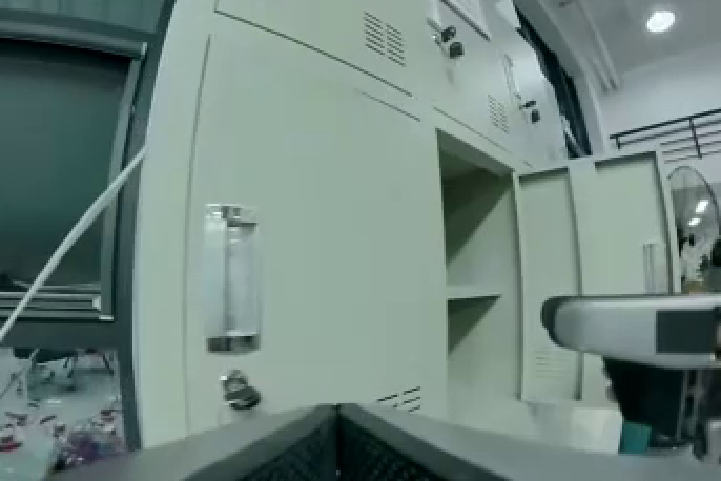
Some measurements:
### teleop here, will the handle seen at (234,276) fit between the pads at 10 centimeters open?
Yes.

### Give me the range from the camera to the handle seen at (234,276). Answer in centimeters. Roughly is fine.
Depth: 23 centimeters.

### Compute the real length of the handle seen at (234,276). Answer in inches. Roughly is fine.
Roughly 4 inches at its longest.

